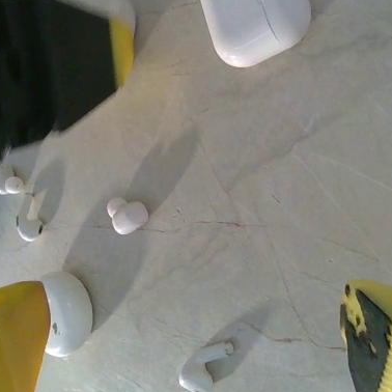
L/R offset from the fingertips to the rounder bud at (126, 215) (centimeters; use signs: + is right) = -3.4
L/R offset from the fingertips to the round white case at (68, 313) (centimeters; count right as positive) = -7.1
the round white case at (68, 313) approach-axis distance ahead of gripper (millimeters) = 101
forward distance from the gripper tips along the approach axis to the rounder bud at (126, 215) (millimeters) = 111
